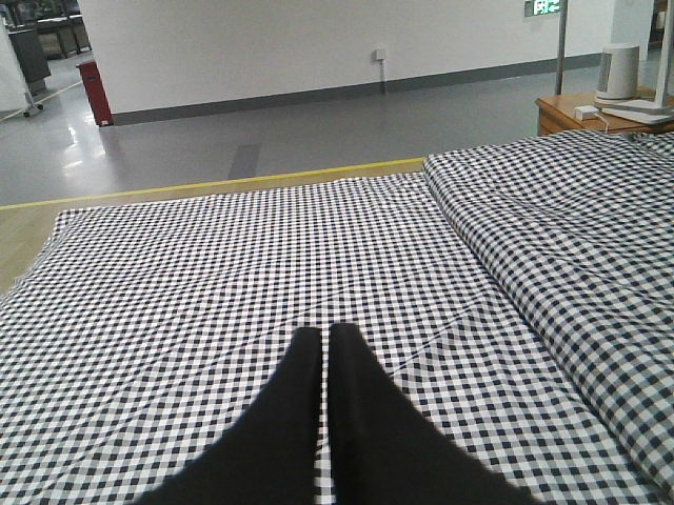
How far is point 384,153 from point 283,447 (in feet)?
10.716

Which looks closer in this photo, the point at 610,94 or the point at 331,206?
the point at 331,206

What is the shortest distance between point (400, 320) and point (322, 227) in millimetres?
414

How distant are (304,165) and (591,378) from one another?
8.845 feet

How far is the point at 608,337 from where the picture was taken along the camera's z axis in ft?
2.161

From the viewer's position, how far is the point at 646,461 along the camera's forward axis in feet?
1.799

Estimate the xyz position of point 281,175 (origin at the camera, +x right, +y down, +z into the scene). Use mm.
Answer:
(-256, -337, 3121)

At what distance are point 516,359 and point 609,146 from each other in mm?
700

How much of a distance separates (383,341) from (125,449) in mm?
397

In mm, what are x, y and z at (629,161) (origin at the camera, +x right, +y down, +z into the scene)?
(650, -149, 1120)

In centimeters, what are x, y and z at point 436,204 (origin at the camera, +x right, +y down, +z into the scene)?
(27.0, -6.4, 125.7)

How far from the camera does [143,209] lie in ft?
4.950

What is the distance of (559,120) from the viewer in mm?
1821

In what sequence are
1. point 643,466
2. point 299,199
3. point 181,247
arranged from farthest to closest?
1. point 299,199
2. point 181,247
3. point 643,466

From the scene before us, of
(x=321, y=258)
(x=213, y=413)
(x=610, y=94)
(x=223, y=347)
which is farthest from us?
(x=610, y=94)

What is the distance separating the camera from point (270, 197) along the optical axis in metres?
1.456

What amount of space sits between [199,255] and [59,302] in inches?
11.69

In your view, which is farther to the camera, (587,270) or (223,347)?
(223,347)

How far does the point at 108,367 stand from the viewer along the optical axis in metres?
0.865

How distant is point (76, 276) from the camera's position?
3.872 feet

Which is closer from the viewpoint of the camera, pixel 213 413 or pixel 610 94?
pixel 213 413

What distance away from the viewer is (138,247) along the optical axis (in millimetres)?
1277

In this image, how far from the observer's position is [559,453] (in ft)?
1.992
